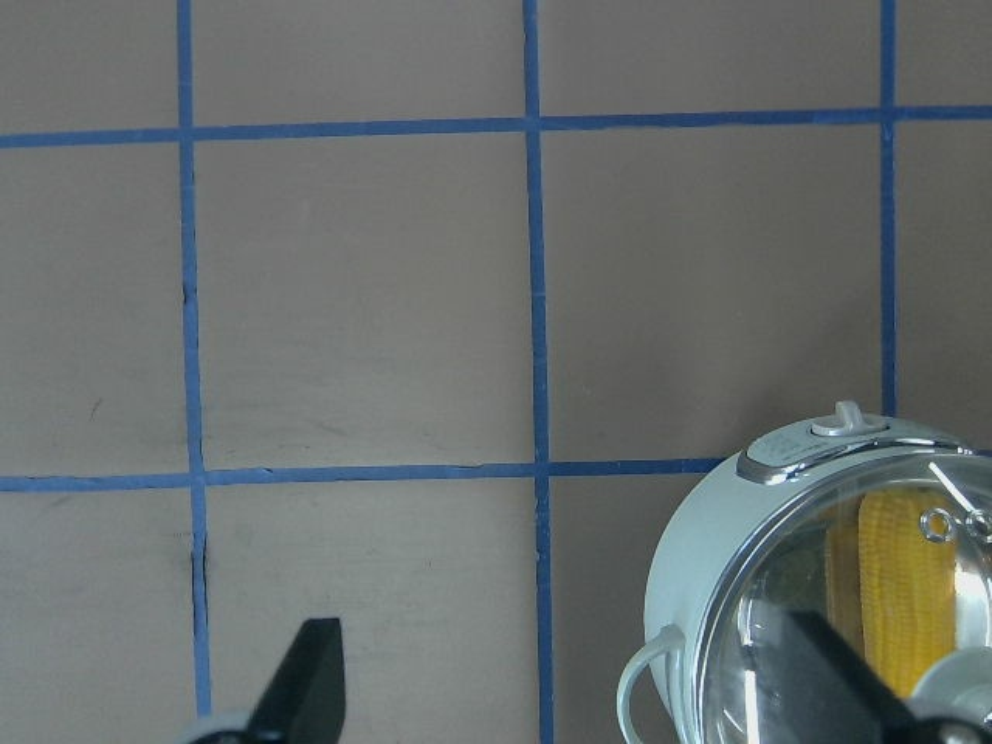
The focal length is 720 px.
Question: How far across, left or right, is the lid @ (879,549) from the jaws in centimetres? Tell me briefly.
Answer: The side offset from the fingertips to the lid @ (879,549) works out to 20.6 centimeters right.

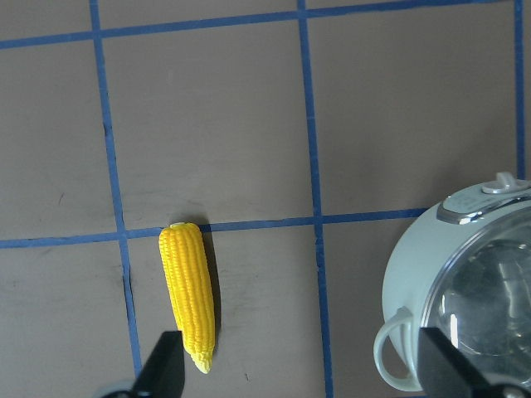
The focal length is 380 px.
Question: How far across, left or right, is the lid @ (478,303) from the jaws in centimetres? Tell me briefly.
Answer: The side offset from the fingertips to the lid @ (478,303) works out to 21.2 centimeters right.

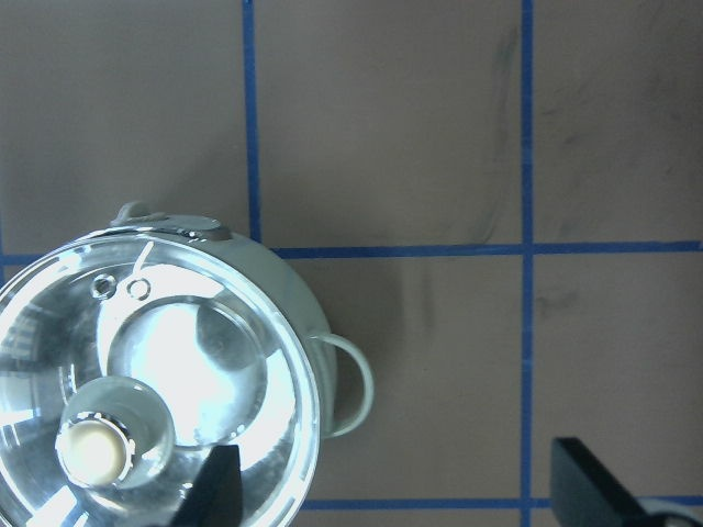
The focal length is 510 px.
Question: How far across, left or right, is the lid @ (135,313) from the jaws in centimetres? Tell me briefly.
Answer: The side offset from the fingertips to the lid @ (135,313) works out to 18.4 centimeters left.

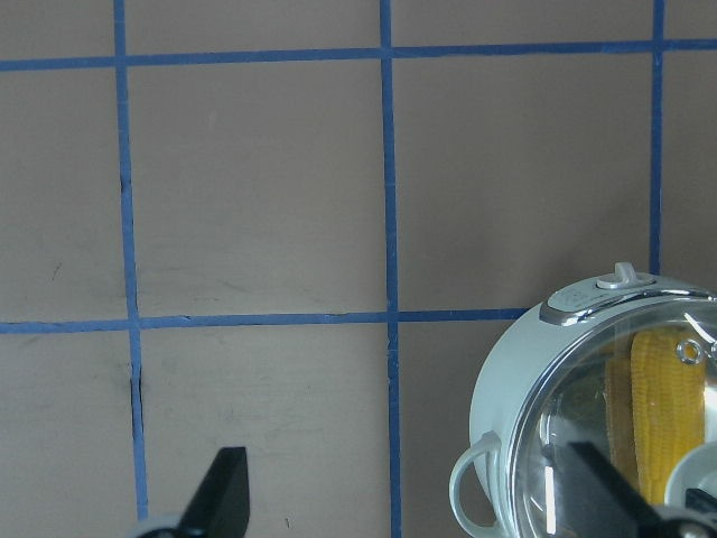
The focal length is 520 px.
Question: How far across, left or right, is the lid @ (631,389) from the jaws in centimetres? Tell me briefly.
Answer: The side offset from the fingertips to the lid @ (631,389) works out to 20.1 centimeters right.

